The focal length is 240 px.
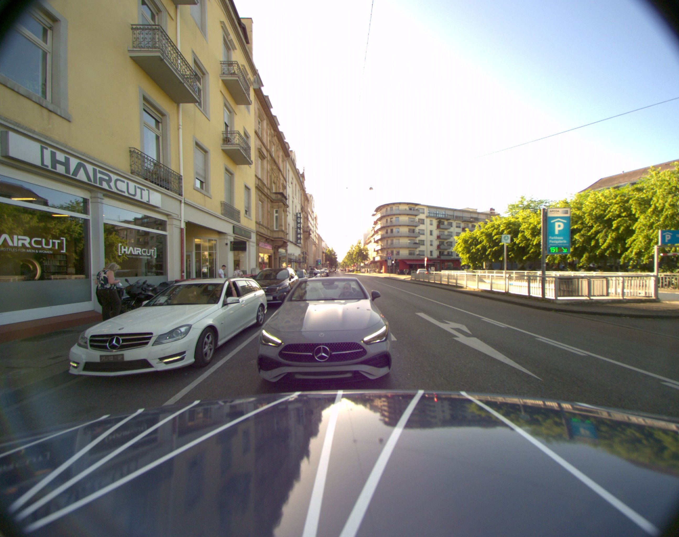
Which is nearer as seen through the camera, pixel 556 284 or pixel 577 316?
pixel 577 316

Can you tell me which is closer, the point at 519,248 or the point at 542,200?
the point at 519,248

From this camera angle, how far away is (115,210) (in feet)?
24.3

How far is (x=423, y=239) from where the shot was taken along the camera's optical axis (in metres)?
63.4

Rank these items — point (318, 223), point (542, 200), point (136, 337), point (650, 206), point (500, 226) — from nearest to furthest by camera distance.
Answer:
point (136, 337), point (650, 206), point (500, 226), point (542, 200), point (318, 223)

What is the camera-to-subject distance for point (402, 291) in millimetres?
16615

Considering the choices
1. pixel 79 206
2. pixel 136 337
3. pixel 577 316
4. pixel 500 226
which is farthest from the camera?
pixel 500 226

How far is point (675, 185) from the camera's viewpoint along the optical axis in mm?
12714

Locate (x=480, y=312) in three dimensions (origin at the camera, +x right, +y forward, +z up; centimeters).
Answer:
(525, 894, -155)

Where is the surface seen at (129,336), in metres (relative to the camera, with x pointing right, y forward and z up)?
(-3.06, 3.45, -0.95)

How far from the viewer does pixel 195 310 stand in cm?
468

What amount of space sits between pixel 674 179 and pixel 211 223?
81.8ft

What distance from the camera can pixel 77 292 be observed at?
250 inches

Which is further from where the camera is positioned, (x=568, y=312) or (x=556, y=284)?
(x=556, y=284)

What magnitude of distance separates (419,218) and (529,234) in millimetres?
40075

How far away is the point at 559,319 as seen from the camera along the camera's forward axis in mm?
7911

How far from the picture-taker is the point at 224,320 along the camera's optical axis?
15.3 ft

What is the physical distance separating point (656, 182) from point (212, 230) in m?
25.2

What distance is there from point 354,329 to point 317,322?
56cm

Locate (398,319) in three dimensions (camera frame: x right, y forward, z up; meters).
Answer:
(1.85, 7.75, -1.56)

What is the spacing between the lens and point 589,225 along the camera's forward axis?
1809cm

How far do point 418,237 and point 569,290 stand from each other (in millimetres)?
55201

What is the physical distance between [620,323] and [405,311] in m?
6.25
